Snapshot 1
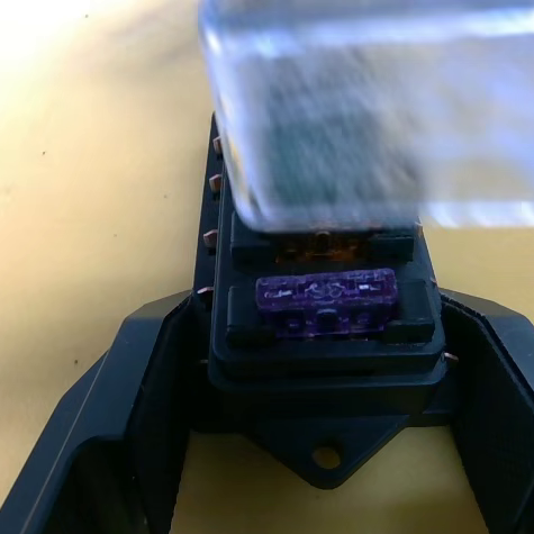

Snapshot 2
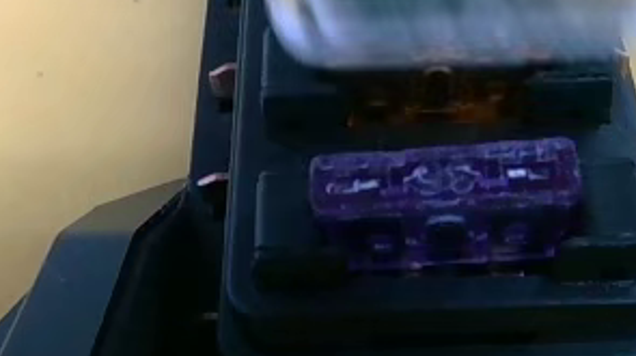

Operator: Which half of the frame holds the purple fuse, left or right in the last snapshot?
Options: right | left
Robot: right
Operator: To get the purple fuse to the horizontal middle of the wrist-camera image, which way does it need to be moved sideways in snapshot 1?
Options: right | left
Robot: left
